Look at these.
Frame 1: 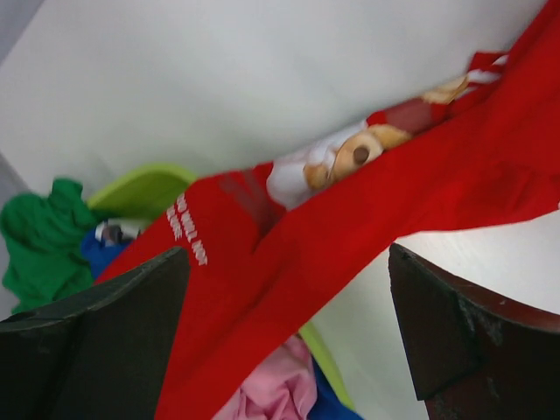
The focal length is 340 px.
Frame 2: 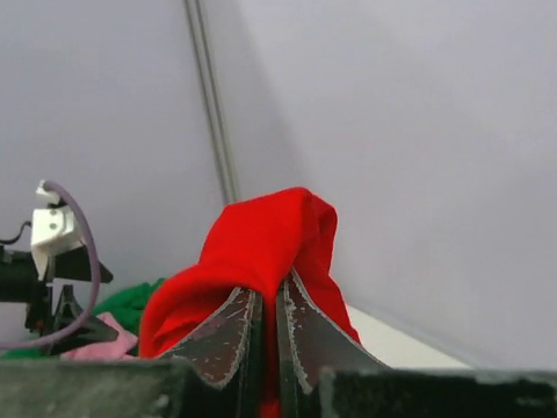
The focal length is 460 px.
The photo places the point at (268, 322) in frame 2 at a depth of 9.5 cm.
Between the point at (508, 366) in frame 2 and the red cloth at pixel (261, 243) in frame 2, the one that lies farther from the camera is the point at (508, 366) in frame 2.
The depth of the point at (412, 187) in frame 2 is 74.1 cm.
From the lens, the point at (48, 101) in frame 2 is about 75.9 cm away.
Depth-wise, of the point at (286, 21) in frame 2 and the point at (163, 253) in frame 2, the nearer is the point at (286, 21) in frame 2.
